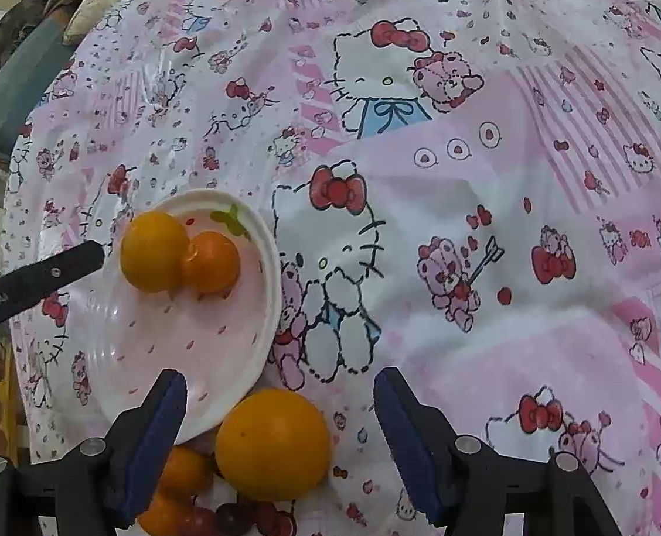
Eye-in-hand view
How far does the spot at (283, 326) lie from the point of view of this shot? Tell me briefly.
Somewhere near 0.225 m.
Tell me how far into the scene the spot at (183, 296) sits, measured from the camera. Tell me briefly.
That's 0.273 m.
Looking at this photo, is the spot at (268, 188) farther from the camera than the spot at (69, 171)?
Nope
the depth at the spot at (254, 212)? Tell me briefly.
I'd estimate 0.244 m.
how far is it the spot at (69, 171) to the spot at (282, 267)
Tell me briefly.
Best guess: 0.387 m.
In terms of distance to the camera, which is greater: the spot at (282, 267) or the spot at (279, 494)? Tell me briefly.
That would be the spot at (282, 267).
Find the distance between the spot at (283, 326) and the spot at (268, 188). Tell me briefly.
Close to 0.105 m.
